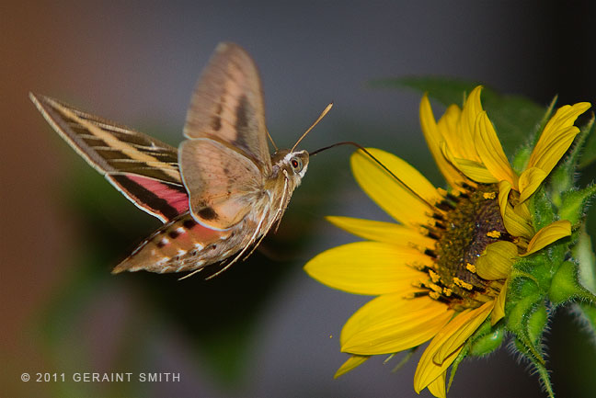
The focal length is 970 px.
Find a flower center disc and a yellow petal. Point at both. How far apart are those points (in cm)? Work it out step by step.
Flower center disc: pixel (465, 247), depth ≈ 18.0 cm
Yellow petal: pixel (367, 267), depth ≈ 18.4 cm
Offset across the image ≈ 1.8 cm
Depth offset = 18.4 - 18.0 = 0.4 cm
Straight-line distance = √(offset across the image² + depth offset²) = √(1.8² + 0.4²) = 1.8 cm
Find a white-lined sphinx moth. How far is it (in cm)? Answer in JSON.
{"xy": [193, 173], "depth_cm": 15.7}
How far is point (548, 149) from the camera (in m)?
0.155
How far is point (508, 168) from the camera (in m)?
0.165
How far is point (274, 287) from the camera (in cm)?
22.6
